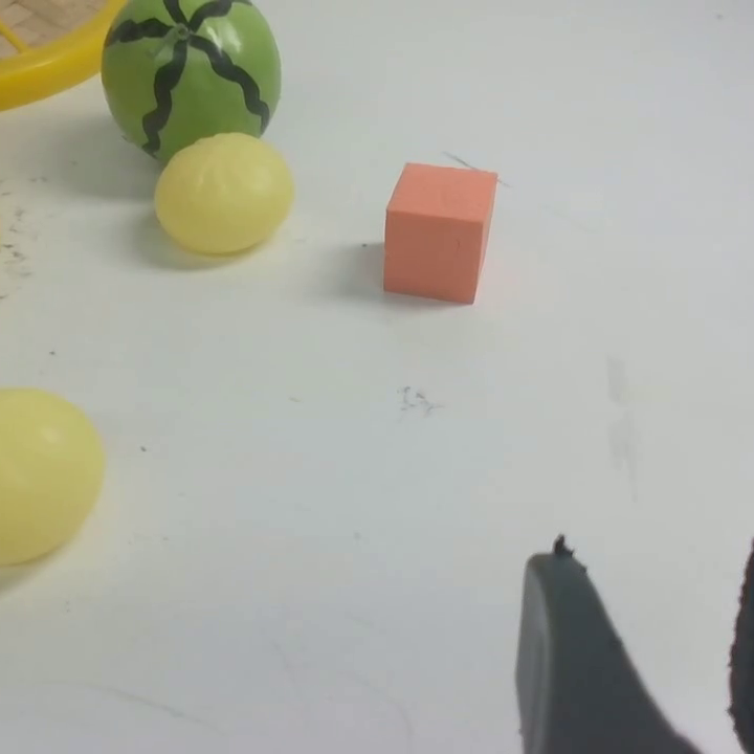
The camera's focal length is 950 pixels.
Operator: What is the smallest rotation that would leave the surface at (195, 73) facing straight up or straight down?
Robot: approximately 75°
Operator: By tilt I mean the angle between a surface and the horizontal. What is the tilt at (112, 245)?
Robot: approximately 0°
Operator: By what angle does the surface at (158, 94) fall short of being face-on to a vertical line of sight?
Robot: approximately 76°
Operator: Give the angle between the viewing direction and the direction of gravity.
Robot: approximately 47°
